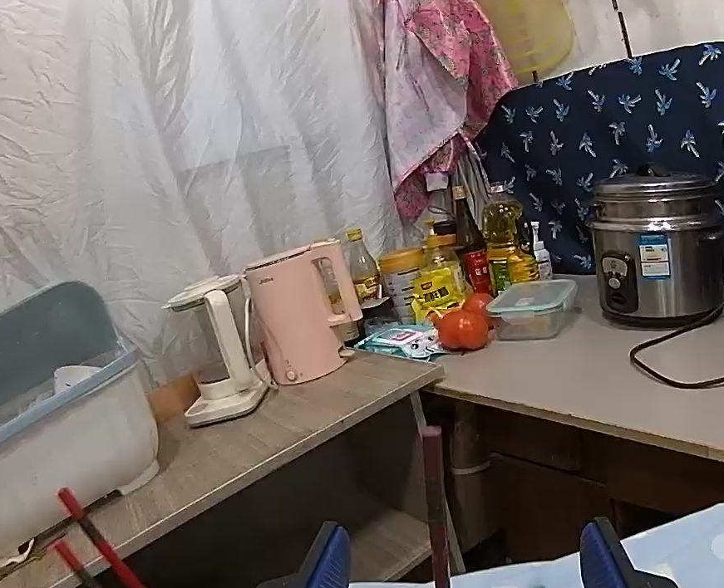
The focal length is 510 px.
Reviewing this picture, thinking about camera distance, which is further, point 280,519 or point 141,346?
point 280,519

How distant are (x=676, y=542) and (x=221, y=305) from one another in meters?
0.716

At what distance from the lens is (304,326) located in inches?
36.15

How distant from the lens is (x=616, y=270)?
808 millimetres

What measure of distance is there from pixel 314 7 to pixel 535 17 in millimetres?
564

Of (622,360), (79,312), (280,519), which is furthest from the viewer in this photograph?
(280,519)

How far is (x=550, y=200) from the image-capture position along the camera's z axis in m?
1.271

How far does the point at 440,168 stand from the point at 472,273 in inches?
12.57

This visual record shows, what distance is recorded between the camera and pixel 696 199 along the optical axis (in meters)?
0.725

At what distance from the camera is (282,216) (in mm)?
1127

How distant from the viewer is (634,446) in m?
0.621

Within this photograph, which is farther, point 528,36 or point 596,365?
point 528,36

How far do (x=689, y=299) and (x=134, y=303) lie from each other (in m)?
1.000

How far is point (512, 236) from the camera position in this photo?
108.0cm

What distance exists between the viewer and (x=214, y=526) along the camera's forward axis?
3.263 feet

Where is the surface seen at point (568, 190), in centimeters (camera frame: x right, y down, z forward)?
(50.1, -27.7, 120.9)

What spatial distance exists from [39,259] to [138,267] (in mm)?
202

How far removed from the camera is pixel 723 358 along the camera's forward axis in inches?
24.47

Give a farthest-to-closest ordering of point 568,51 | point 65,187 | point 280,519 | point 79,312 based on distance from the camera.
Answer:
point 568,51 > point 280,519 > point 65,187 > point 79,312

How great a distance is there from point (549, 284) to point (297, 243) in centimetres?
54.3

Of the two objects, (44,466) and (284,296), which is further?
(284,296)

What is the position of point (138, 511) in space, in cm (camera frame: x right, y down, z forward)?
(-31.8, 27.2, 61.4)

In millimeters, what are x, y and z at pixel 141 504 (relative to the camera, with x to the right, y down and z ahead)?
(-320, 269, 632)
